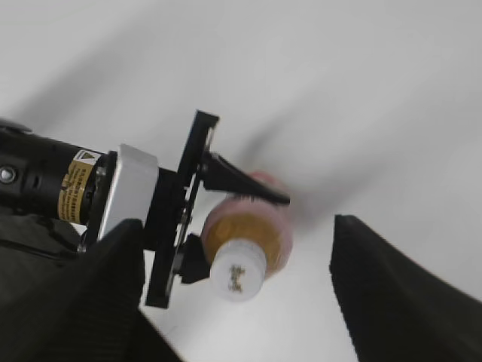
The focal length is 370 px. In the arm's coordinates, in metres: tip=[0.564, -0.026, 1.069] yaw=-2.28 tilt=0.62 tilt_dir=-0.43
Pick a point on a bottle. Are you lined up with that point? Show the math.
Bottle: pixel (252, 226)
Spot straight below the gripper: (274, 237)
Error right in the picture ≈ -0.016 m
Error up in the picture ≈ 0.008 m
Picture right, in the arm's axes = (cos(yaw), sin(yaw)) = (cos(-2.28), sin(-2.28)) = (-0.651, -0.759)
Picture up, in the arm's axes = (-sin(yaw), cos(yaw)) = (0.759, -0.651)
Move = error right × picture right + error up × picture up = -0.016 × (-0.651, -0.759) + 0.008 × (0.759, -0.651) = (0.016, 0.007) m
New position = tip + move = (0.564, -0.026) + (0.016, 0.007) = (0.580, -0.019) m
Distance to move = √(0.016² + 0.007²) = 0.017 m
Lined up (within 0.02 m)? 0.017 < 0.02, so yes
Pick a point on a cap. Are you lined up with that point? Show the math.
Cap: pixel (238, 271)
Spot straight below the gripper: (274, 237)
Error right in the picture ≈ -0.018 m
Error up in the picture ≈ -0.018 m
Picture right, in the arm's axes = (cos(yaw), sin(yaw)) = (cos(-2.28), sin(-2.28)) = (-0.651, -0.759)
Picture up, in the arm's axes = (-sin(yaw), cos(yaw)) = (0.759, -0.651)
Move = error right × picture right + error up × picture up = -0.018 × (-0.651, -0.759) + (-0.018) × (0.759, -0.651) = (-0.002, 0.025) m
New position = tip + move = (0.564, -0.026) + (-0.002, 0.025) = (0.562, -0.001) m
Distance to move = √((-0.002)² + 0.025²) = 0.025 m
Lined up (within 0.02 m)? 0.025 ≥ 0.02, so no
